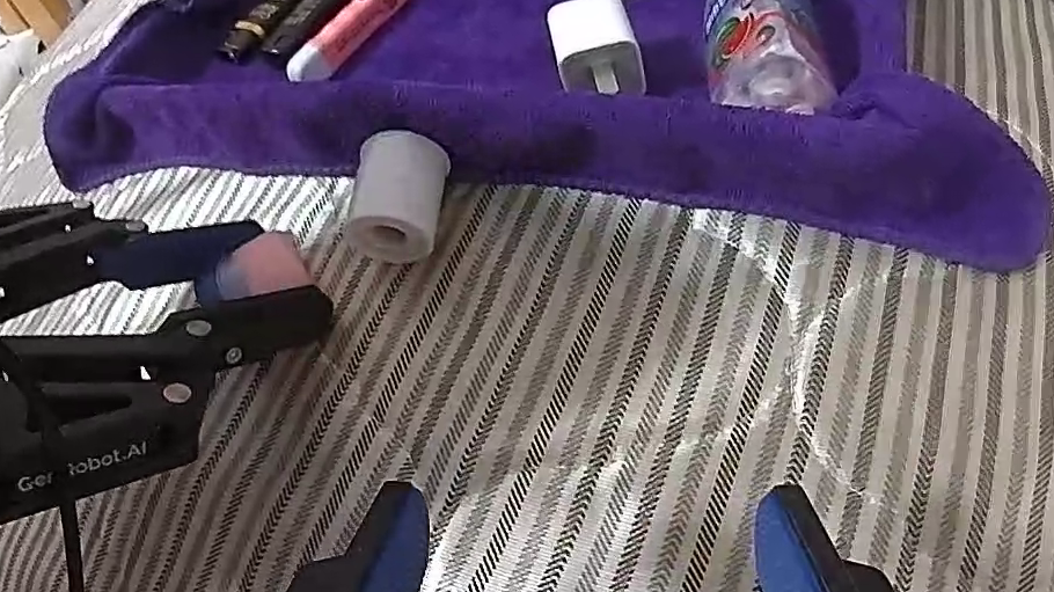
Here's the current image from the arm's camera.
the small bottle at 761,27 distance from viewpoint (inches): 7
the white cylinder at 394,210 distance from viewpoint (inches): 8
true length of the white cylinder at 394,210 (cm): 4
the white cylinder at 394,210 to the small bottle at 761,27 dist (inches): 5
